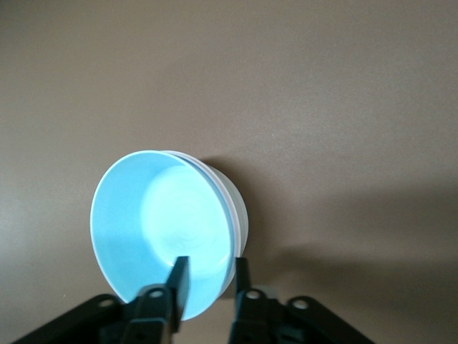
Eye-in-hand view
<question>How far do I shift left or right to line up with the blue bowl at (161, 229)?</question>
<answer>left by 2.0 inches</answer>
<question>how far in front of the tool tip is the blue bowl at (161, 229), along the approach</question>
<answer>around 3.2 inches</answer>
<question>How close are the fingertips to the white bowl at (232, 208), distance-wise?</question>
<answer>around 1.8 inches</answer>
